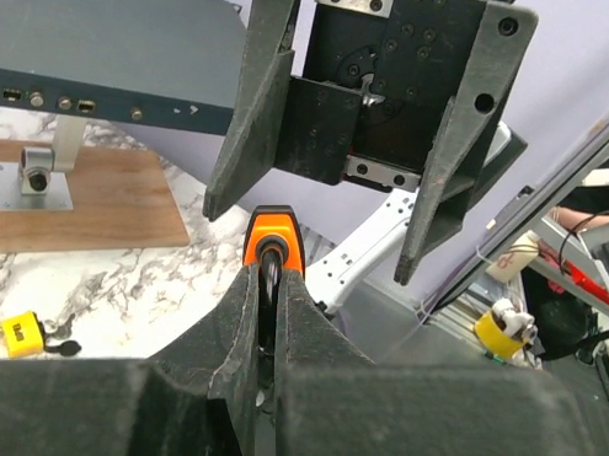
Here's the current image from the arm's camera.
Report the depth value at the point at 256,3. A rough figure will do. 8 in or so.
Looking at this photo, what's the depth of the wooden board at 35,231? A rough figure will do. I'd say 26 in.
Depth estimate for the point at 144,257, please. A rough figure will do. It's about 29 in away.
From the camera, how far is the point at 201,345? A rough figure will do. Looks like 3 in.
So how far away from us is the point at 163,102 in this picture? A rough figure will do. 19 in.
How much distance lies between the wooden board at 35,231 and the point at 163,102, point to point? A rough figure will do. Estimated: 12 in.
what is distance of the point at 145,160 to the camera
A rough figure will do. 34 in, roughly.
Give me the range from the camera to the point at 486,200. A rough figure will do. About 32 in.
